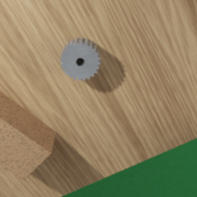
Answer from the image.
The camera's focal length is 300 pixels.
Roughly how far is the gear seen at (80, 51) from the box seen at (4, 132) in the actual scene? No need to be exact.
13 centimeters
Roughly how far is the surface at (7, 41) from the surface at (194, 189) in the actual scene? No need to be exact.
131 centimeters
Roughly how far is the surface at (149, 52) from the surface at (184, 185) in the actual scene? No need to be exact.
120 centimeters
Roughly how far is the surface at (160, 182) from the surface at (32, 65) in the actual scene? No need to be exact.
118 centimeters
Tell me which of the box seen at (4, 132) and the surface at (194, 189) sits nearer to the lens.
the box seen at (4, 132)
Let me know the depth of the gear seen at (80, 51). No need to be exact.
34 centimeters
